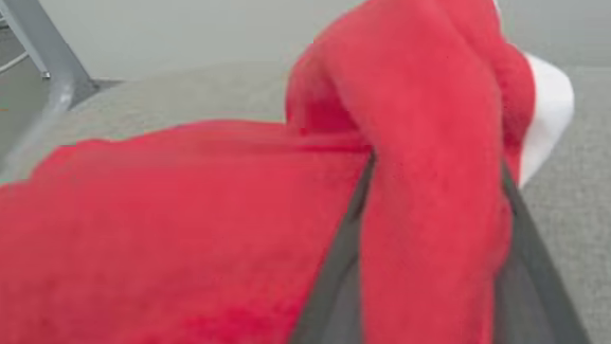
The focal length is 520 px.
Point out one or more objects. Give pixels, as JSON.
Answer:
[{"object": "red garment", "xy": [143, 289]}]

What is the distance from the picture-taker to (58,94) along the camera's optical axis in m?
0.791

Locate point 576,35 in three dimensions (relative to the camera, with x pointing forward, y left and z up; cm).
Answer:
(48.4, -28.0, 14.1)

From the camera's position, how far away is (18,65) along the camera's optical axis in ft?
3.427

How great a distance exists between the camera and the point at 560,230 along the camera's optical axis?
177 millimetres

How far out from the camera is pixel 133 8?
2.217 ft

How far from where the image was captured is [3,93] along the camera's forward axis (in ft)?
3.276

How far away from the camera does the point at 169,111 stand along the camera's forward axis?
299 mm

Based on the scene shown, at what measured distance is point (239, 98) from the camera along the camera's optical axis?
291mm

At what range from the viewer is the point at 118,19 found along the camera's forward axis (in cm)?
69.8
